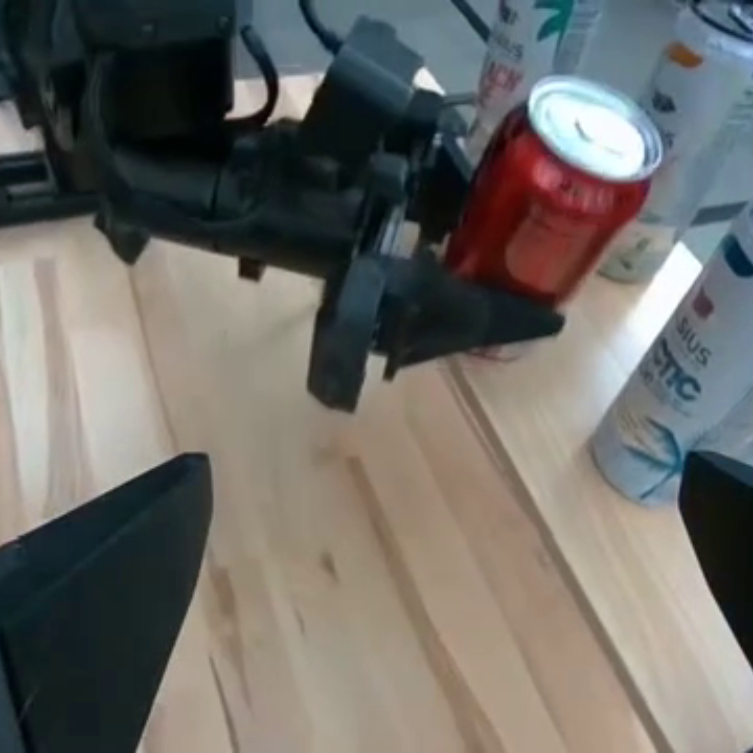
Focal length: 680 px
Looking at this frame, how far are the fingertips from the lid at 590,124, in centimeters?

21.1 cm.

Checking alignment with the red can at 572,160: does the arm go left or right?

Going by the photo, right.

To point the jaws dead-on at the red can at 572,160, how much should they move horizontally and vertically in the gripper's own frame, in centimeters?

Move 5.4 cm to the right and 4.1 cm up.

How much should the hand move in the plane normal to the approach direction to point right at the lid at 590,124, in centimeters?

In the gripper frame, pointing the fingers straight at the lid at 590,124 calls for a shift of 6.6 cm to the right and 5.3 cm up.

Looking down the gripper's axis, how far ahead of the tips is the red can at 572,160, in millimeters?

Looks like 168 mm.

